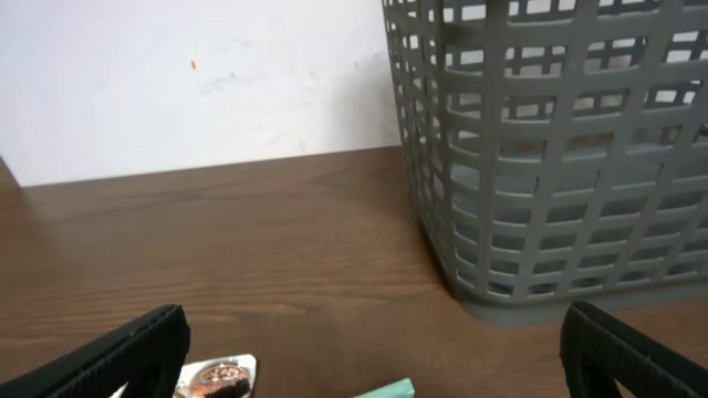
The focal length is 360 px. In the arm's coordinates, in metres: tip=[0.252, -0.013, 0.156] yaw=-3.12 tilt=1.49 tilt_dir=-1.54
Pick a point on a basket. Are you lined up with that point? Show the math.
Basket: at (551, 93)
Going straight down, the gripper lands: below the image
Error right in the image ≈ 0.095 m
Error up in the image ≈ 0.105 m
Image right, in the arm's axes = (cos(yaw), sin(yaw)) = (cos(-3.12), sin(-3.12)) = (-1.000, -0.022)
Image up, in the arm's axes = (-sin(yaw), cos(yaw)) = (0.022, -1.000)
Move = error right · image right + error up · image up = 0.095 · (-1.000, -0.022) + 0.105 · (0.022, -1.000) = (-0.093, -0.107) m
Goal = tip + move = (0.252, -0.013) + (-0.093, -0.107) = (0.159, -0.120) m
Length of the move = √((-0.093)² + (-0.107)²) = 0.142 m
Lined up (within 0.02 m)? 0.142 ≥ 0.02, so no
